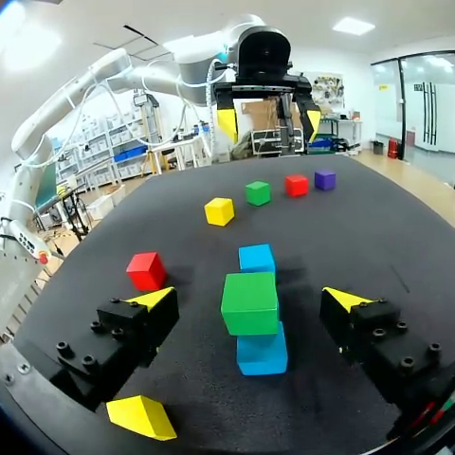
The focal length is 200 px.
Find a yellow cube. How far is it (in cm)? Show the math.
Pixel: (219, 209)
Edges: (205, 212), (233, 212)
Span in pixels = 233 - 205 = 28 px
Real span ≈ 4.2 cm
Distance = focal length · real span / span in pixels = 200 · 4.2 / 28 = 30.0 cm
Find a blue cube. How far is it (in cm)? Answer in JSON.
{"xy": [262, 354], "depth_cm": 9.8}
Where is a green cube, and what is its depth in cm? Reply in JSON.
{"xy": [248, 305], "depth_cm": 9.9}
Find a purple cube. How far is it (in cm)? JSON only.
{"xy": [324, 177], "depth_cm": 35.3}
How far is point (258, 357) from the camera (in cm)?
9.7
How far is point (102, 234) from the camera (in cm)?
30.3
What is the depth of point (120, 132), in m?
3.515
